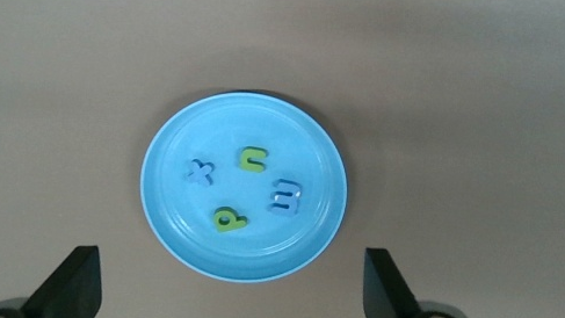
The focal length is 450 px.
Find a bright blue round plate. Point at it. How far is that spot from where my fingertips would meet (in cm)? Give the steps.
Where the fingertips would meet: pixel (231, 273), depth ≈ 16.4 cm
Bright blue round plate: pixel (245, 179), depth ≈ 45.5 cm
Ahead = object depth - fingertip depth = 45.5 - 16.4 = 29.1 cm
Right of the fingertips ≈ -0.5 cm
Down from the fingertips ≈ 1.4 cm
Total distance = √(ahead² + right² + down²) = √(29.1² + (-0.5)² + 1.4²) = 29.1 cm
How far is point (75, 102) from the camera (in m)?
0.448
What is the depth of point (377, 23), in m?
0.417
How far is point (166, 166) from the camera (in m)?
0.452
